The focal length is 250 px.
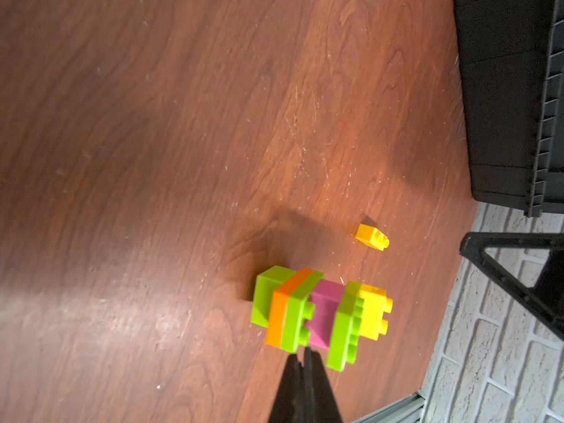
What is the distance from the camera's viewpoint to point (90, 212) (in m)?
0.128

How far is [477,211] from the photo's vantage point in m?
0.608

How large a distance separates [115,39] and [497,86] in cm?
44.1

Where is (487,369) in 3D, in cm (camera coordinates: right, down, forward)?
(46.6, 33.3, 51.7)

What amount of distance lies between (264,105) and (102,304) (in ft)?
0.461

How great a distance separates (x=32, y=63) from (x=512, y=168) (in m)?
0.573

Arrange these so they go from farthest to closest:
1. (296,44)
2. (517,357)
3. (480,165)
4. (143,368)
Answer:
(517,357) > (480,165) > (296,44) > (143,368)

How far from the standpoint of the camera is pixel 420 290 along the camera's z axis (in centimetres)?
41.2

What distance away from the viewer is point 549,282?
0.164 metres

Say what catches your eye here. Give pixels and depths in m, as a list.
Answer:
- pink block (321, 317): 0.150 m
- black toolbox (526, 103): 0.320 m
- loose yellow lego brick (372, 237): 0.252 m

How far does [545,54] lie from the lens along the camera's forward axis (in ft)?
0.890

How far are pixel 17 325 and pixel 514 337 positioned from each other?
0.769 meters

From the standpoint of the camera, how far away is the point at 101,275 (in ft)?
0.440

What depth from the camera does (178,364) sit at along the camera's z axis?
0.167 m

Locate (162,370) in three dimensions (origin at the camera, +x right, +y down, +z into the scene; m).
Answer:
(-0.073, 0.092, 0.161)

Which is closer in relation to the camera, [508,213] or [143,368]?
[143,368]

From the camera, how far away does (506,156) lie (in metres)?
0.393

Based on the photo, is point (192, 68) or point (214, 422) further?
point (214, 422)
